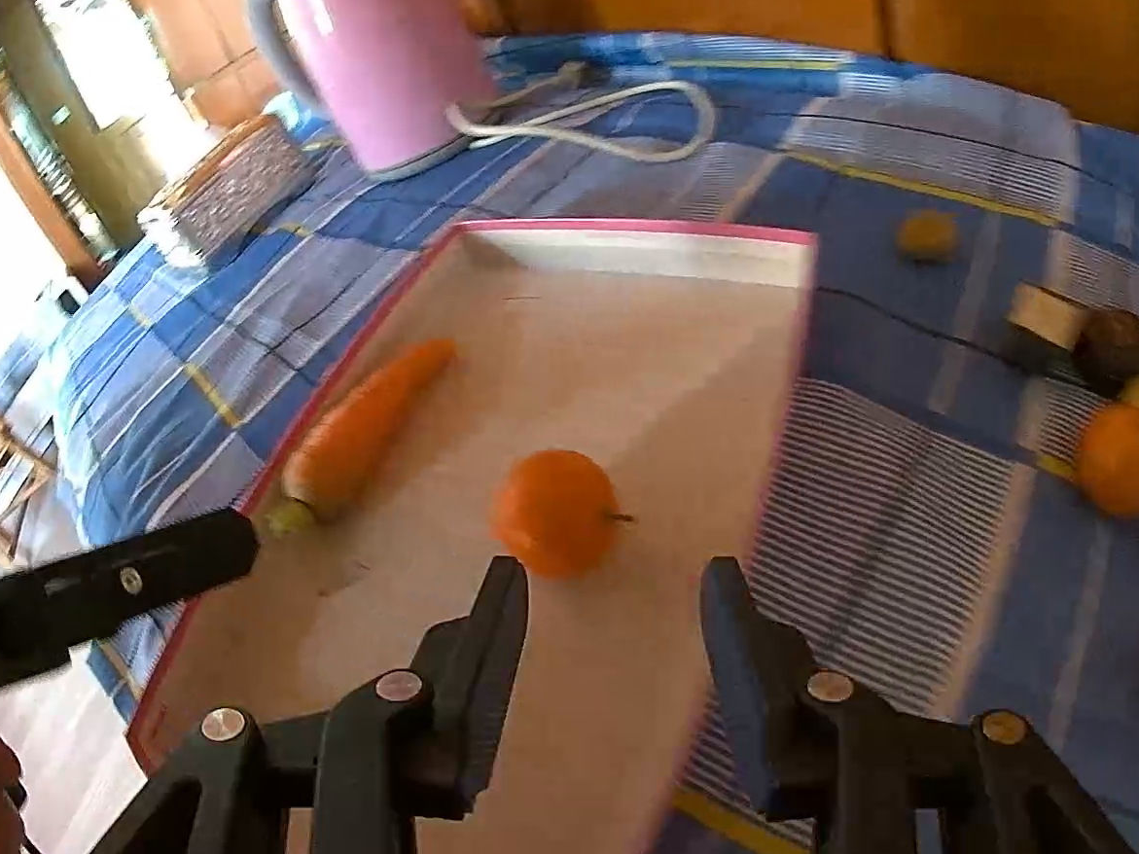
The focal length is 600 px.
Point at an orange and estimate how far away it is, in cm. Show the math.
Pixel: (557, 517)
Edge pixels: (513, 467), (603, 558)
Size in pixels = √((603 − 513)² + (558 − 467)²) = 128 px
Real size ≈ 4.0 cm
Distance from the camera = focal length × real size / size in pixels = 600 × 4.0 / 128 = 18.8 cm
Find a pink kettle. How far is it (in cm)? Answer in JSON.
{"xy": [379, 53], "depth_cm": 38.0}
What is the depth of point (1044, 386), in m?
0.20
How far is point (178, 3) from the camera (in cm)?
76.7
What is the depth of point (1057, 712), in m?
0.12
